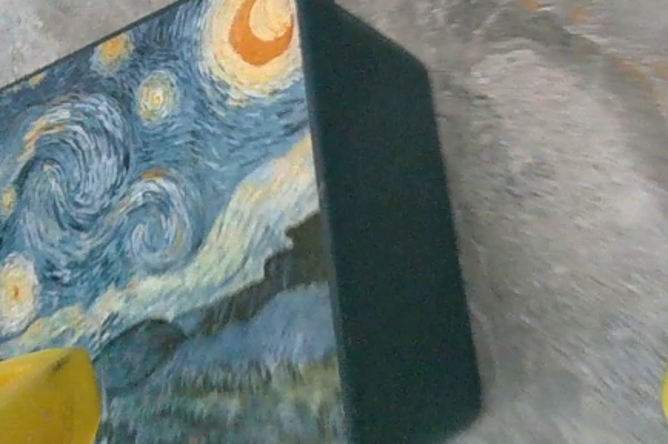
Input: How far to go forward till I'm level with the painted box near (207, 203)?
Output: Approx. 55 millimetres.
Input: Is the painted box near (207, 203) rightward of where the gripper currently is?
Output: No.
